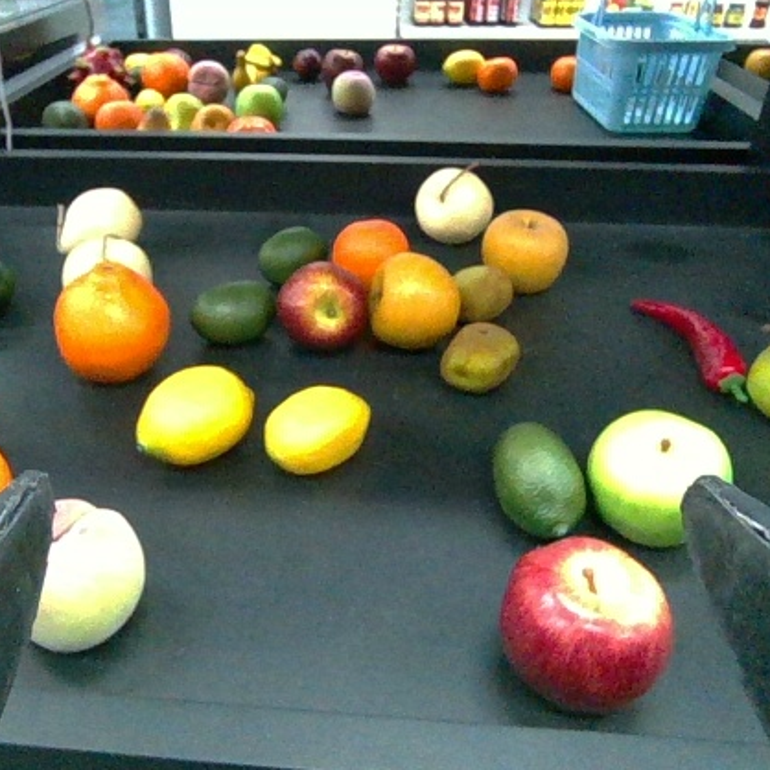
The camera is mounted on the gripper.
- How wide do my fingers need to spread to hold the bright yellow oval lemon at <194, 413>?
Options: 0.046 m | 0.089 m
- 0.089 m
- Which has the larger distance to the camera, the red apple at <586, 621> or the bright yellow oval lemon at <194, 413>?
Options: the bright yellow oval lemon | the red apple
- the bright yellow oval lemon
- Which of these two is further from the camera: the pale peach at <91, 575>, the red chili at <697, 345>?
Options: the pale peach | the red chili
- the red chili
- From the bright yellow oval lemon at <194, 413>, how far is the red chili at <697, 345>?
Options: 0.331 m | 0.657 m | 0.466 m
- 0.466 m
